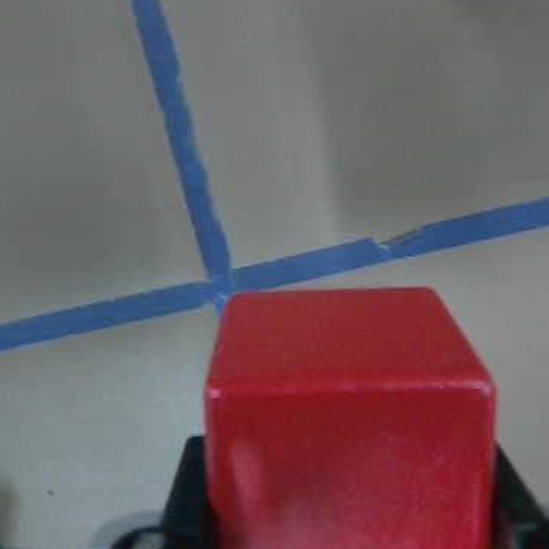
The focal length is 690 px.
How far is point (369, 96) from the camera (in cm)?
22.5
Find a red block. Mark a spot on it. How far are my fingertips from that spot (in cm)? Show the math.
Where the fingertips would meet: pixel (339, 476), depth ≈ 16.0 cm
Red block: pixel (351, 399), depth ≈ 11.6 cm
Ahead = object depth - fingertip depth = 11.6 - 16.0 = -4.4 cm
Right of the fingertips ≈ -0.1 cm
Down from the fingertips ≈ -2.9 cm
Distance = √(ahead² + right² + down²) = √((-4.4)² + (-0.1)² + (-2.9)²) = 5.3 cm
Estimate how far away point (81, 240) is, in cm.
24.3
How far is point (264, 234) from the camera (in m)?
0.238
